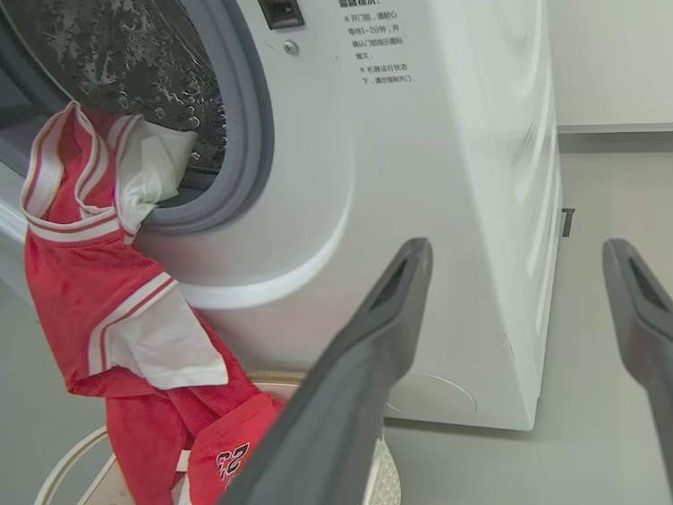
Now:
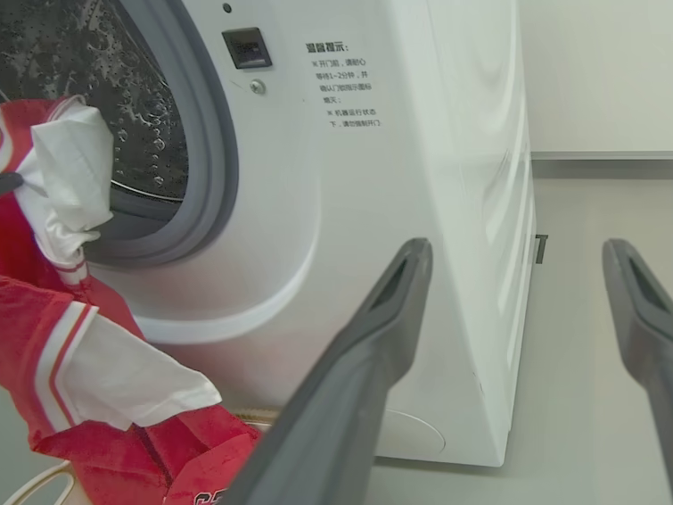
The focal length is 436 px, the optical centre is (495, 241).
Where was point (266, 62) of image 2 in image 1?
[299, 22]
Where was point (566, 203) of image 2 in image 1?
[593, 178]
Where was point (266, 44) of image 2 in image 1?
[298, 3]
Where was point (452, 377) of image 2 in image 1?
[482, 341]
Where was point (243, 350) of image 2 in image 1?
[281, 314]
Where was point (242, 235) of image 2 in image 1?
[278, 201]
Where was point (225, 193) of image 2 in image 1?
[260, 158]
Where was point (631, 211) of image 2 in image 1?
[659, 184]
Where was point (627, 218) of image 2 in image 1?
[656, 191]
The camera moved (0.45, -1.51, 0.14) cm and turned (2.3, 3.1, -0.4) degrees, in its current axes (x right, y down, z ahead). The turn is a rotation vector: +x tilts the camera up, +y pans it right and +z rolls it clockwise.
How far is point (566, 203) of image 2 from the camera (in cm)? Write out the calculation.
Same point in image 1: (593, 178)
Lens distortion: small
With the camera's turn undone = (593, 178) rotated by (-2.3, -3.1, 0.4) degrees = (568, 197)
Disparity in y = 197 - 203 = -6 px, too small to triangulate
Estimated depth: about 92.4 cm
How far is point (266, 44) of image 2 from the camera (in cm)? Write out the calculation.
Same point in image 1: (298, 3)
Lens distortion: small
With the camera's turn undone = (298, 3) rotated by (-2.3, -3.1, 0.4) degrees = (275, 18)
Disparity in y = 18 - 44 = -26 px
Pixels from centre = 18 - 241 = -223 px
Depth = (focal length * move down - pixels from centre * move ahead) / disparity = (436 * (-1.51) - (-223) * 0.14) / (-26) = (-658.36 - (-31.22)) / (-26) = -627.14 / (-26) = 24.1 cm
